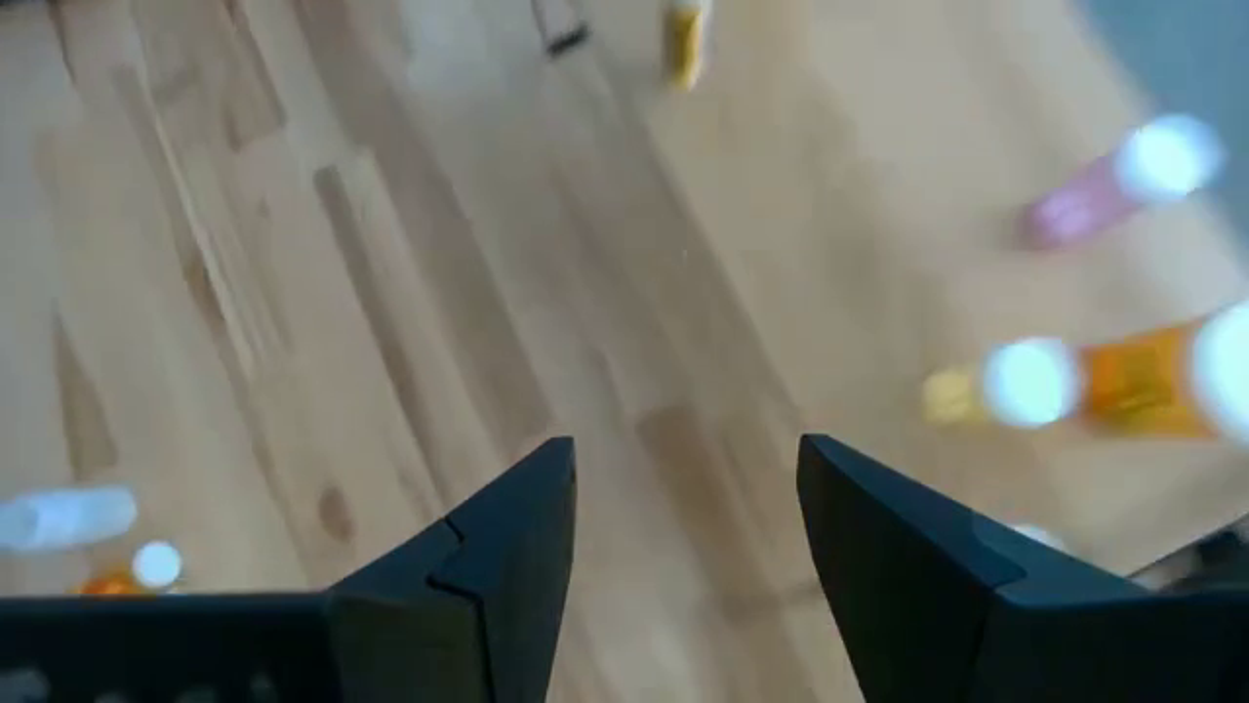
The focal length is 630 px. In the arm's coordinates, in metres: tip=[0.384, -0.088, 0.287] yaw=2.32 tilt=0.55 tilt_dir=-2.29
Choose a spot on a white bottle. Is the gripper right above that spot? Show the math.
White bottle: pixel (67, 518)
Where the gripper would land: (682, 471)
Gap right in the image ≈ -0.348 m
Gap up in the image ≈ -0.030 m
Image right, in the arm's axes = (cos(yaw), sin(yaw)) = (cos(2.32), sin(2.32)) = (-0.681, 0.732)
Image up, in the arm's axes = (-sin(yaw), cos(yaw)) = (-0.732, -0.681)
Move = gap right · image right + gap up · image up = -0.348 · (-0.681, 0.732) + (-0.030) · (-0.732, -0.681) = (0.259, -0.234) m
Goal = tip + move = (0.384, -0.088) + (0.259, -0.234) = (0.643, -0.322) m
Length of the move = √(0.259² + (-0.234)²) = 0.349 m
Lined up (within 0.02 m)? 0.349 ≥ 0.02, so no
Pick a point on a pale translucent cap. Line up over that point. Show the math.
Pale translucent cap: pixel (1029, 379)
Where the gripper would land: (682, 471)
Gap right in the image ≈ 0.105 m
Gap up in the image ≈ 0.026 m
Image right, in the arm's axes = (cos(yaw), sin(yaw)) = (cos(2.32), sin(2.32)) = (-0.681, 0.732)
Image up, in the arm's axes = (-sin(yaw), cos(yaw)) = (-0.732, -0.681)
Move = gap right · image right + gap up · image up = 0.105 · (-0.681, 0.732) + 0.026 · (-0.732, -0.681) = (-0.091, 0.059) m
Goal = tip + move = (0.384, -0.088) + (-0.091, 0.059) = (0.293, -0.029) m
Length of the move = √((-0.091)² + 0.059²) = 0.108 m
Lined up to begin with (within 0.02 m)? 0.108 ≥ 0.02, so no
